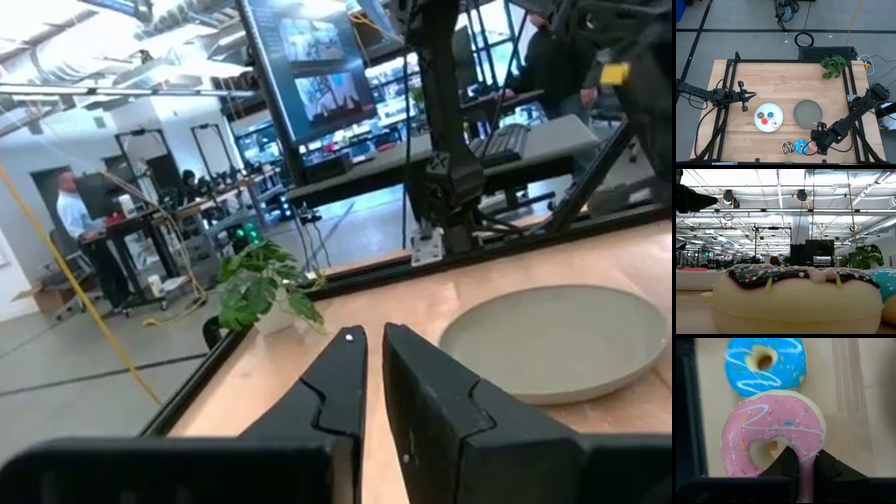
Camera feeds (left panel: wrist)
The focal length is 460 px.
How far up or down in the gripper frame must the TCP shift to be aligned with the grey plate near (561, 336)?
16.5 cm down
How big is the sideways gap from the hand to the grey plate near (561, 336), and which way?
21.4 cm right
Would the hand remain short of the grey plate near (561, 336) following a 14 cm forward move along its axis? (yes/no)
yes
